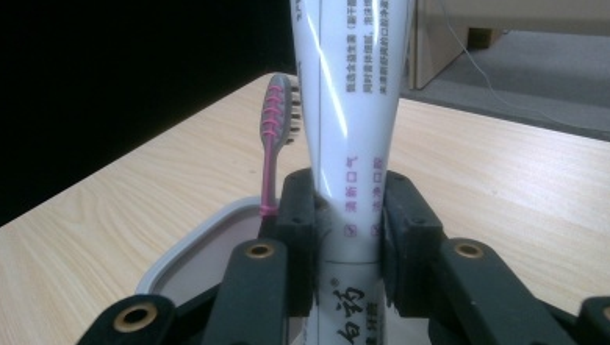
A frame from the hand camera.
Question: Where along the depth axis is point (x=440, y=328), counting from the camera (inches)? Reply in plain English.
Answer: Along the camera's viewing axis, point (x=440, y=328) is 2.7 inches out.

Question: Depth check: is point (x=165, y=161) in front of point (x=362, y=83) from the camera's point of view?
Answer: no

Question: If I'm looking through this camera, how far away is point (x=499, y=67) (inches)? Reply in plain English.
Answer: From where the picture was taken, point (x=499, y=67) is about 66.2 inches away.

